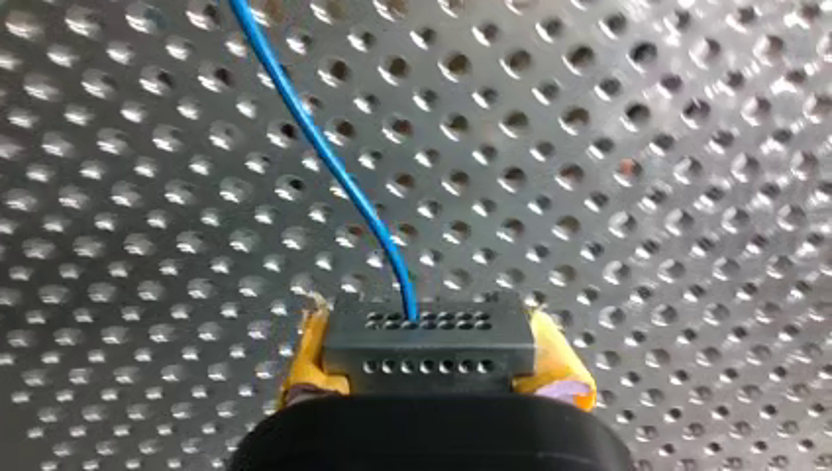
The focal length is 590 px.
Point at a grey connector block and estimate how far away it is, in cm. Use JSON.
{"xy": [458, 352], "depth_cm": 12.2}
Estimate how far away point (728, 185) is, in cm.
21.1
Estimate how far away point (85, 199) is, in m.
0.22
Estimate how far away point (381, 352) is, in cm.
12.2
